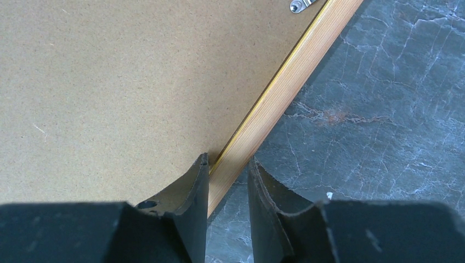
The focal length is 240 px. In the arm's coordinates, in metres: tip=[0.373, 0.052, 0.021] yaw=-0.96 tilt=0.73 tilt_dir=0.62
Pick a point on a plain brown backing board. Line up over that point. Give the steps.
Plain brown backing board: at (136, 76)
Going straight down, the gripper lands at: (229, 158)
Offset right in the picture: about -0.059 m
Offset up in the picture: about 0.051 m
Picture right, in the arm's axes = (cos(yaw), sin(yaw)) = (cos(-0.96), sin(-0.96)) = (0.574, -0.819)
Picture up, in the arm's axes = (-sin(yaw), cos(yaw)) = (0.819, 0.574)
Move = offset right * picture right + offset up * picture up = -0.059 * (0.574, -0.819) + 0.051 * (0.819, 0.574) = (0.008, 0.078) m
Target = tip + move = (0.373, 0.052) + (0.008, 0.078) = (0.381, 0.130) m
Distance to move = sqrt(0.008^2 + 0.078^2) = 0.078 m
Lined up already (within 0.02 m)? 0.078 >= 0.02, so no
